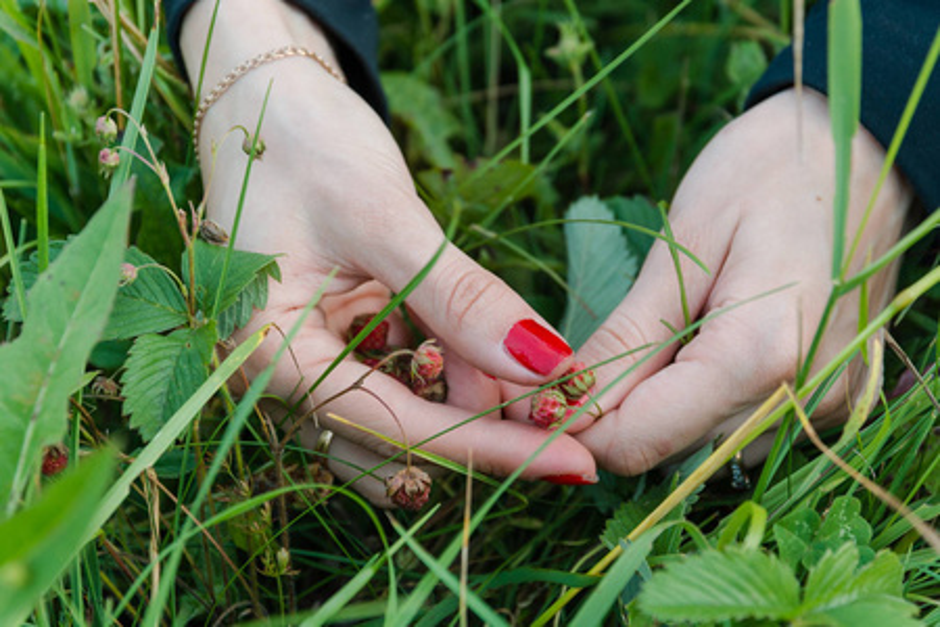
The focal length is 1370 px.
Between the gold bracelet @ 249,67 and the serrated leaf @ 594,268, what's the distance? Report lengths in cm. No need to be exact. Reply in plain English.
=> approx 14 centimeters
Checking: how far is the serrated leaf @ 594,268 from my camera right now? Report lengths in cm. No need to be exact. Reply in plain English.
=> 49 centimeters.
